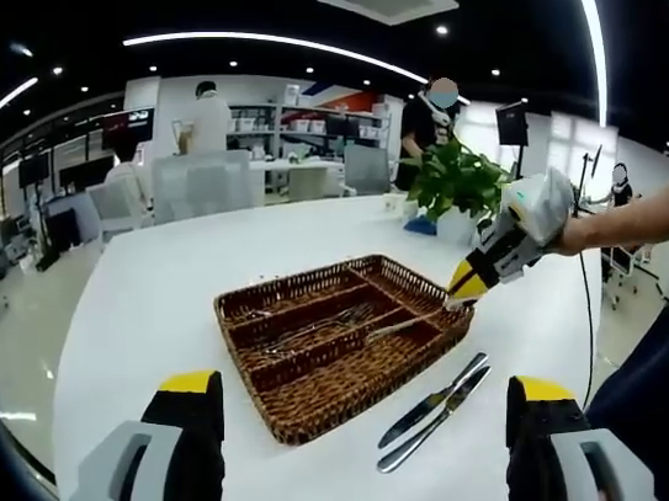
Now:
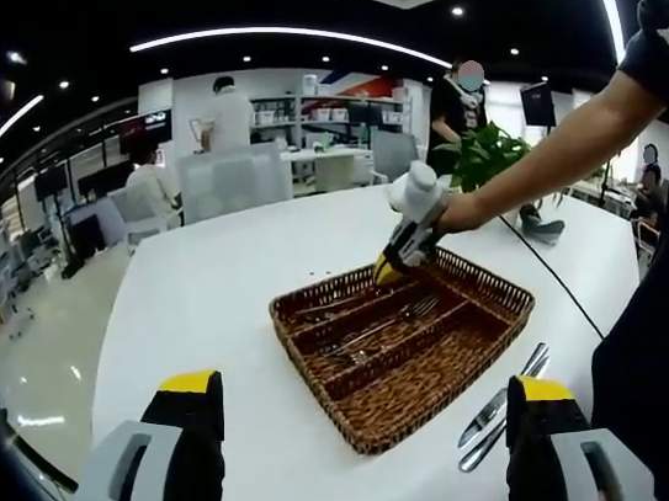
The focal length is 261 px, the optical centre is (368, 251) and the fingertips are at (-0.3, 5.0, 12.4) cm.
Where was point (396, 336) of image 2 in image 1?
[328, 337]
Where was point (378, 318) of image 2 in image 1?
[316, 319]
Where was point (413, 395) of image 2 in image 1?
[337, 393]
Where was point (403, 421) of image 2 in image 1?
[323, 416]
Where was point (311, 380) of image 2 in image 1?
[242, 372]
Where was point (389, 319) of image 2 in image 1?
[326, 321]
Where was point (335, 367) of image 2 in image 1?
[267, 361]
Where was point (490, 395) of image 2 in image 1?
[418, 399]
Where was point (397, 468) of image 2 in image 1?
[320, 461]
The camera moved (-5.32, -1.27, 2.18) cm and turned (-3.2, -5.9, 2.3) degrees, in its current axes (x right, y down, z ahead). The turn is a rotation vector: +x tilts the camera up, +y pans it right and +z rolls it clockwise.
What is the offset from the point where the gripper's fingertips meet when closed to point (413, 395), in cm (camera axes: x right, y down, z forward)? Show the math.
Same point in image 1: (337, 393)
Lens distortion: too large to triangulate
Estimated depth ≈ 26.6 cm
Right of the camera ≈ 5.2 cm
Down from the camera ≈ 16.8 cm
From the fingertips = (right, down, depth) − fingertips = (5.2, 16.8, 26.6) − (-0.3, 5.0, 12.4) = (5.5, 11.8, 14.2) cm
Would the fingertips close on that exact spot? no
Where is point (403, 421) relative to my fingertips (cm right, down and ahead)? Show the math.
Same point in image 1: (323, 416)
Lens distortion: too large to triangulate
Estimated depth ≈ 19.5 cm
Right of the camera ≈ 3.1 cm
Down from the camera ≈ 15.2 cm
From the fingertips = (right, down, depth) − fingertips = (3.1, 15.2, 19.5) − (-0.3, 5.0, 12.4) = (3.4, 10.2, 7.1) cm
Would the fingertips close on that exact spot? no
